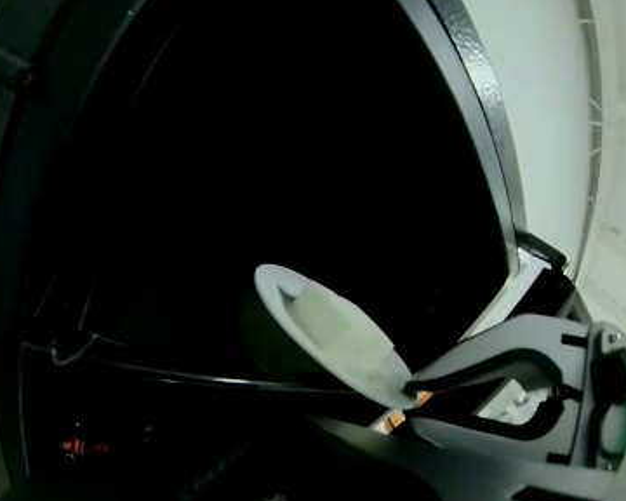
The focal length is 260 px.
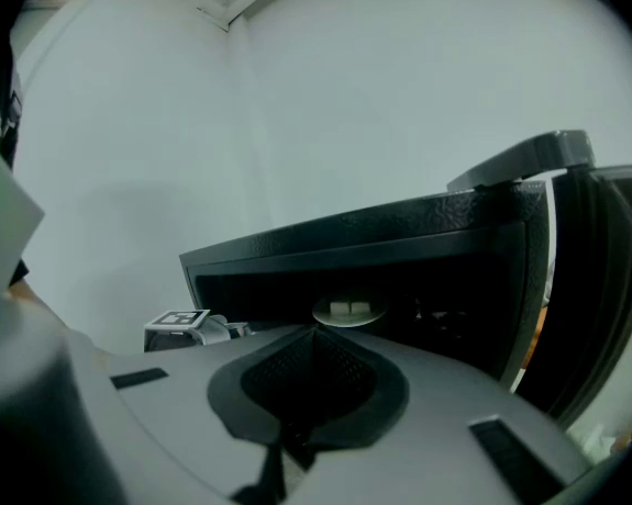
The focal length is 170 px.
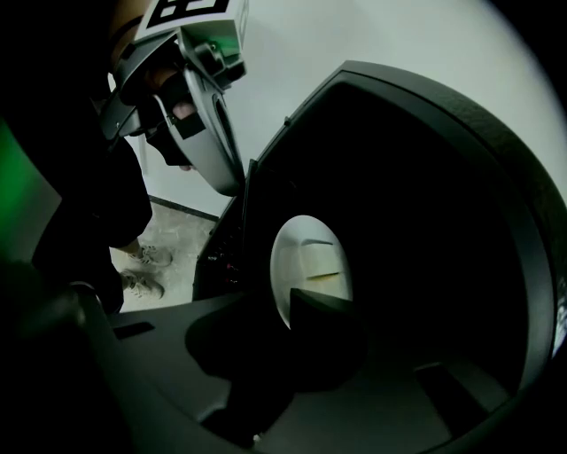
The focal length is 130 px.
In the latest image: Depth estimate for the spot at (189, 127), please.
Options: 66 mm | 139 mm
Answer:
66 mm
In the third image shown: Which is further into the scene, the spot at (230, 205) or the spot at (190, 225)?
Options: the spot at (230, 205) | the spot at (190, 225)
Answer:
the spot at (190, 225)
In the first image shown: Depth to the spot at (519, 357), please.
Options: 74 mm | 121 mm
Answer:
121 mm
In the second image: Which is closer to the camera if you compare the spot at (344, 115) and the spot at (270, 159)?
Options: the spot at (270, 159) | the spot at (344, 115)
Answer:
the spot at (344, 115)
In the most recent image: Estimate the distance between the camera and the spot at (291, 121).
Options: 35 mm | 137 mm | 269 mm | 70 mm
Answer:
137 mm
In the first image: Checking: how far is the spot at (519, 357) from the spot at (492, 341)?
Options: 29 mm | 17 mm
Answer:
17 mm
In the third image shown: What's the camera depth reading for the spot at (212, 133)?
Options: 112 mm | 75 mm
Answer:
75 mm
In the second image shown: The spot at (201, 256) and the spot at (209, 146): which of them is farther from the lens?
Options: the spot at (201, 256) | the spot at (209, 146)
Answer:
the spot at (209, 146)
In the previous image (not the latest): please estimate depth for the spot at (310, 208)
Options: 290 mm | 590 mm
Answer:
590 mm
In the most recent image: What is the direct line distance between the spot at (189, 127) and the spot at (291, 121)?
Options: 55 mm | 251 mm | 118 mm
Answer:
118 mm
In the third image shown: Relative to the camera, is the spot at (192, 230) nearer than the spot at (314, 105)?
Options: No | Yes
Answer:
No
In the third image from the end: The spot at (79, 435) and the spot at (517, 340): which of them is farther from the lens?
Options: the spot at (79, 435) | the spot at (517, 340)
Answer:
the spot at (79, 435)
